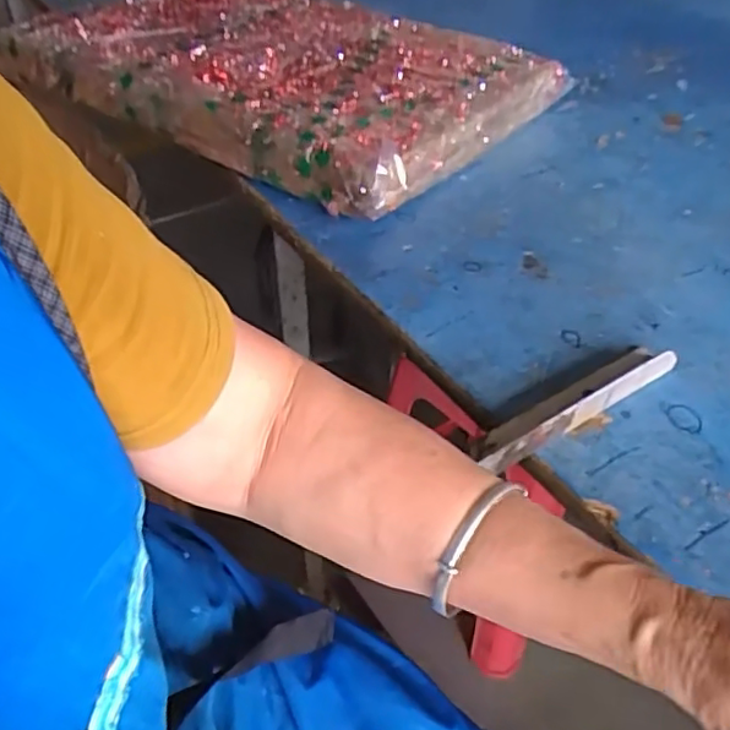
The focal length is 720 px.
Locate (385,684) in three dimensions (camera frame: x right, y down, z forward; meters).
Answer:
(0.013, 0.212, 0.470)

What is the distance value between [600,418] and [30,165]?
0.364 meters

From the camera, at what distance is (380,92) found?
68.8 cm

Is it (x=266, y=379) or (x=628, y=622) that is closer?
(x=628, y=622)

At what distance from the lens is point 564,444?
1.487 ft

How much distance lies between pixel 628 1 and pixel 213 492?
1.097 meters

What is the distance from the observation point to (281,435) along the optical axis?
12.34 inches

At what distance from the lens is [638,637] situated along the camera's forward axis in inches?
9.55

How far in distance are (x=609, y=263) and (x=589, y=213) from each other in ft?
0.263

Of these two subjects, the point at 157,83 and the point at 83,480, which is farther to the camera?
the point at 157,83

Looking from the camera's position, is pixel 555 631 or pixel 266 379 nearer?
pixel 555 631

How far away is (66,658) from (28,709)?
19 millimetres

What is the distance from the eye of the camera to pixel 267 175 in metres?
0.647

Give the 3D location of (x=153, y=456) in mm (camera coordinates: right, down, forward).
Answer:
(-93, 40, 316)

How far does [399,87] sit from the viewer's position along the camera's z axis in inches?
27.42

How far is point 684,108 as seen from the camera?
829 mm

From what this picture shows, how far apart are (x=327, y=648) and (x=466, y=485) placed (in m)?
0.240

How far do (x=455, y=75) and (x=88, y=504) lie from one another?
24.53 inches

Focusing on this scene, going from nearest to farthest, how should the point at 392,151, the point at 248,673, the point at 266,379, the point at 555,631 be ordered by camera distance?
1. the point at 555,631
2. the point at 266,379
3. the point at 248,673
4. the point at 392,151

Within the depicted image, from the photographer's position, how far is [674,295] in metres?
0.571

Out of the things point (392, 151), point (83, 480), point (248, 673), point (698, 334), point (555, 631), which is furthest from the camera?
point (392, 151)

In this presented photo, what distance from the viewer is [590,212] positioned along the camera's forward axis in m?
0.668

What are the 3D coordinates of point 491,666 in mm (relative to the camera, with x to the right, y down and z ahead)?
(182, 434, 1018)
